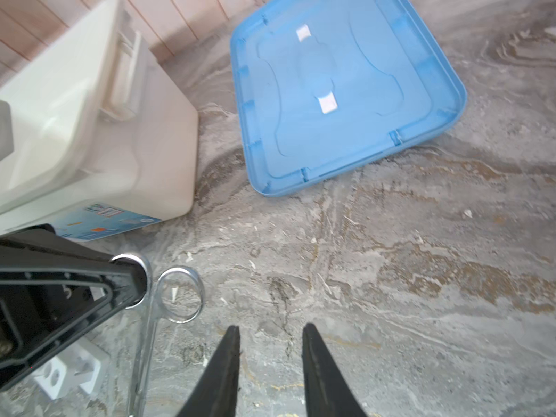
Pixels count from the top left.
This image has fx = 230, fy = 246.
Query: Starting at the blue lid in the picture, which direction, left or right, leads horizontally to the marble? Format: JSON
Result: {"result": "right"}
Query: Would a leftward swipe starting at the marble, as seen by the camera, head toward the blue lid? Format: JSON
Result: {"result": "yes"}
Query: With y pointing up, when moving the mouse from the blue lid to the marble, is the vertical offset negative or positive? Format: JSON
Result: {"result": "negative"}
